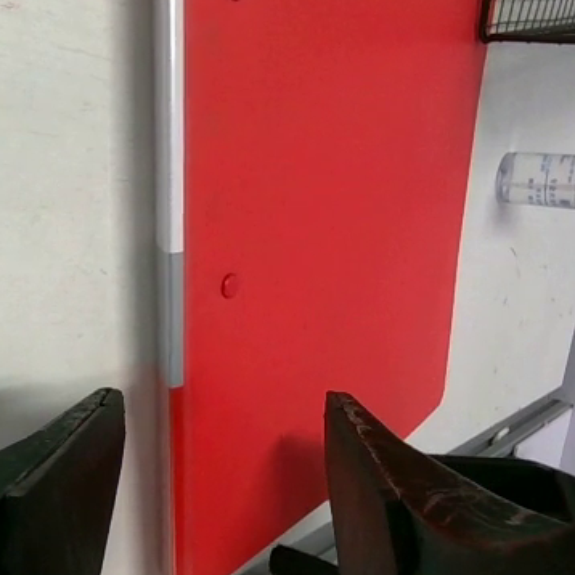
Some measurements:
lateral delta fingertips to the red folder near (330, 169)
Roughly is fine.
Right: 4 centimeters
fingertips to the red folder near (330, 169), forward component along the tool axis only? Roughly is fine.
11 centimeters
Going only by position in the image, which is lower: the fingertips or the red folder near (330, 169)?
The fingertips
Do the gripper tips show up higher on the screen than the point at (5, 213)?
No
